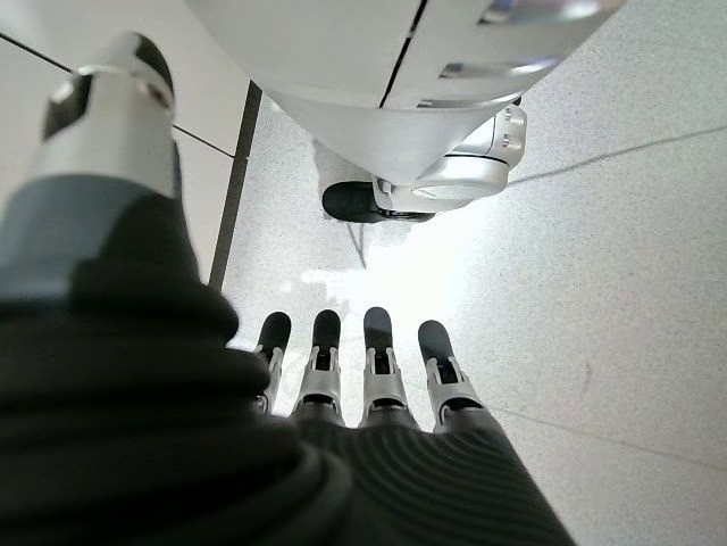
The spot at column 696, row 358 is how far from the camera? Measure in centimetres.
56.2 cm.

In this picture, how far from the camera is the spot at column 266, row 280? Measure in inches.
23.3 in.

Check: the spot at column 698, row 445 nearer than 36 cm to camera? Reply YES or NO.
NO.

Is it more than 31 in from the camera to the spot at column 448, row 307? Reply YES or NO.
NO.

